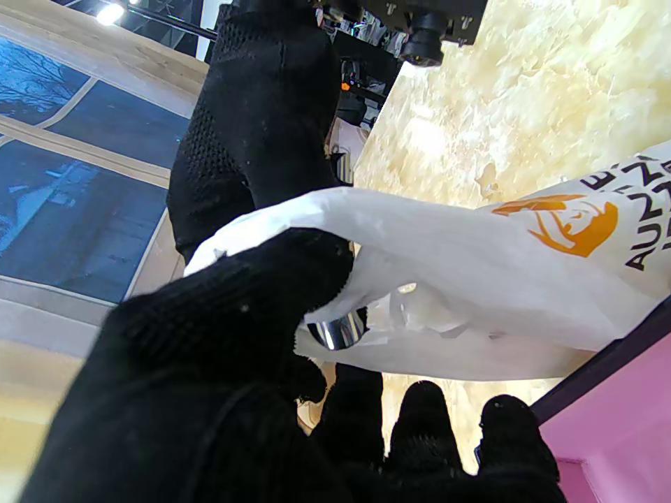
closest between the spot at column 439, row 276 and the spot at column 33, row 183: The spot at column 439, row 276.
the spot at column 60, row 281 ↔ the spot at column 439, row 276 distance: 42.3 centimetres.
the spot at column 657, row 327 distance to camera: 15.2 centimetres.
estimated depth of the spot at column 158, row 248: 48.0 centimetres.
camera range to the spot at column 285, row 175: 13.5 centimetres.
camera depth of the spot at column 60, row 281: 38.9 centimetres.
